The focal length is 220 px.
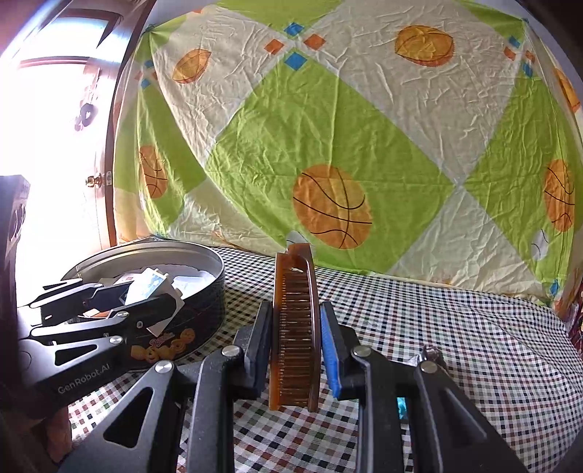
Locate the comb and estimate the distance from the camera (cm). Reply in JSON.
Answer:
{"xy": [296, 327], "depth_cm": 10.8}

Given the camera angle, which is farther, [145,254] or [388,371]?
[145,254]

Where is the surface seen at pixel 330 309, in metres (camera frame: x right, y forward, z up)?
(0.019, 0.110, -0.030)

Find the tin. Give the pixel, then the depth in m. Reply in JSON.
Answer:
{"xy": [204, 291], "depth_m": 0.223}

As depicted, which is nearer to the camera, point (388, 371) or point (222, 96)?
point (388, 371)

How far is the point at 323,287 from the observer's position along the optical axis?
0.385 m

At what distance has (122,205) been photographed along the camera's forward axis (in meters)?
0.593

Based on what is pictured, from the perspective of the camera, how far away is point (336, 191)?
0.395 metres

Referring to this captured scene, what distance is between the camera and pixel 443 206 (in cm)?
33.5

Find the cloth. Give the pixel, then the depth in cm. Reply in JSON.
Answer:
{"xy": [455, 327], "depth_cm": 26.4}

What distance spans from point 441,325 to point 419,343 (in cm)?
7.0

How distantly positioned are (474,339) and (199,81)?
0.763 metres

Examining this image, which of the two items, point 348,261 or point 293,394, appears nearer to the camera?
point 293,394

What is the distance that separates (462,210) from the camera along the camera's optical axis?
1.059 feet

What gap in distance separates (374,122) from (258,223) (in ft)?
1.039

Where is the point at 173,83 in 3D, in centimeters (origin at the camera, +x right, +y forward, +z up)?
(-33.4, 42.1, 46.2)

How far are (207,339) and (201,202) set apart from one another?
15.24 inches

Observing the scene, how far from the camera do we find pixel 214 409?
0.049 metres

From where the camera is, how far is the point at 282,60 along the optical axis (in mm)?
336

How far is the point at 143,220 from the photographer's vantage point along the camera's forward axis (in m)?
0.617
